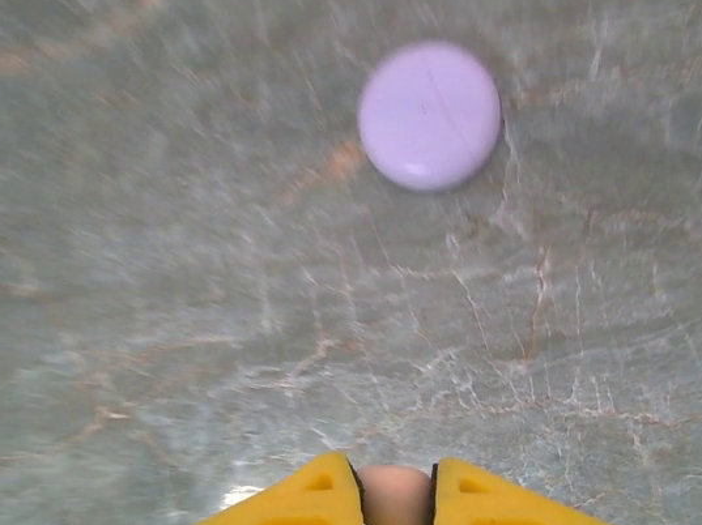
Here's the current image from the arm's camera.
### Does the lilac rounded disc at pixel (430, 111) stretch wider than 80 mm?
No.

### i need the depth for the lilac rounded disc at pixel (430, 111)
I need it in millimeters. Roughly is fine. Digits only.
169

